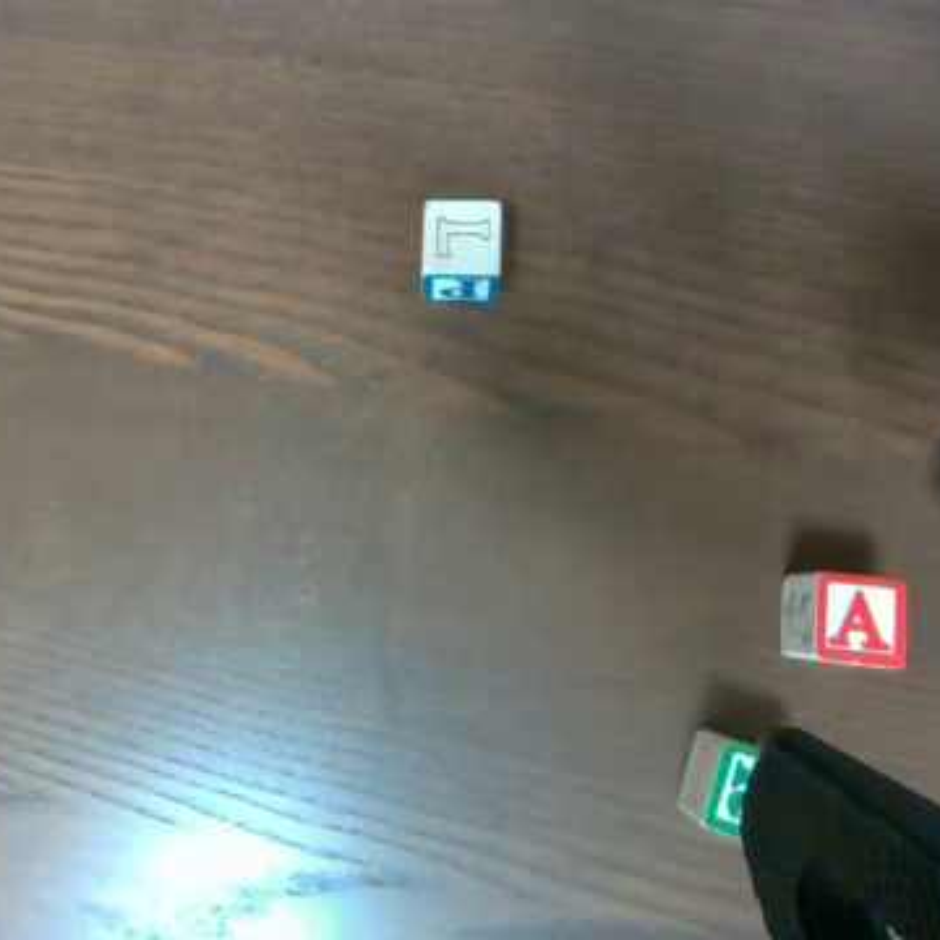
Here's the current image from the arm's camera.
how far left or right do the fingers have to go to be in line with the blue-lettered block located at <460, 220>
For the blue-lettered block located at <460, 220>: 4.3 centimeters to the right.
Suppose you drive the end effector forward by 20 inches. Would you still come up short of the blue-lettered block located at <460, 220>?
no
